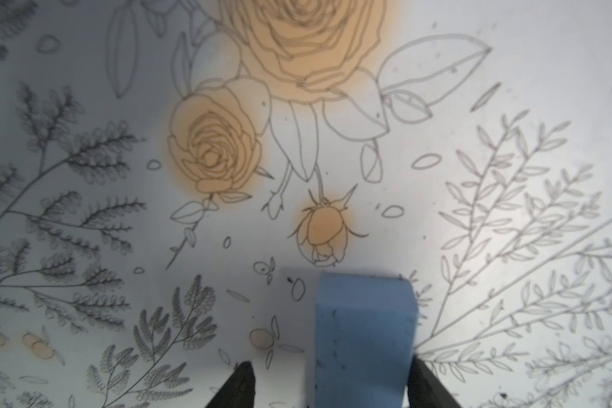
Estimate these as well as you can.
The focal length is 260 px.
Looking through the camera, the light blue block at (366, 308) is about 7.1 cm away.
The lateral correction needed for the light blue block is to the right.
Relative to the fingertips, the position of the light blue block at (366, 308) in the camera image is higher.
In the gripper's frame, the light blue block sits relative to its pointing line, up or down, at 3.7 cm up.
